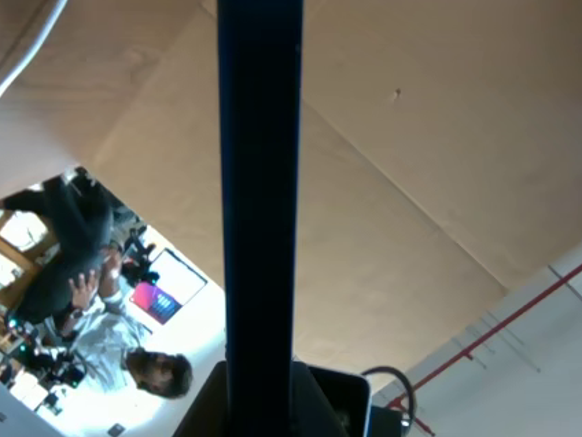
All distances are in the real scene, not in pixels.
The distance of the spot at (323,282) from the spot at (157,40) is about 0.555 metres.
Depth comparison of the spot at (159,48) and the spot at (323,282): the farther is the spot at (323,282).
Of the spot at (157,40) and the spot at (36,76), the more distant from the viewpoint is the spot at (157,40).
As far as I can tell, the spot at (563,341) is 3.272 metres from the camera.
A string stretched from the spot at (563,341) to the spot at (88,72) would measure 3.636 metres.
